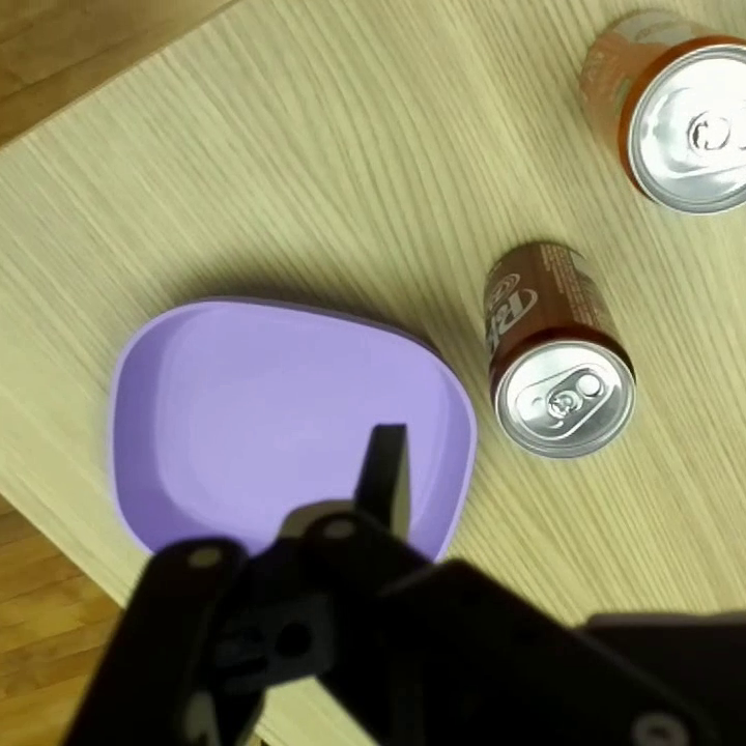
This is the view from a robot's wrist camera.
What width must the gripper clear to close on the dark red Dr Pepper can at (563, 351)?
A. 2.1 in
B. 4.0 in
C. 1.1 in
A. 2.1 in
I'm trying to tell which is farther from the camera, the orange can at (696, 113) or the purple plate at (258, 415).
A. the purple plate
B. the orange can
A. the purple plate
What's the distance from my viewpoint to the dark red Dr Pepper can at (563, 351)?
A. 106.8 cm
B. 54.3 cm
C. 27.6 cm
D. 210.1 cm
C. 27.6 cm
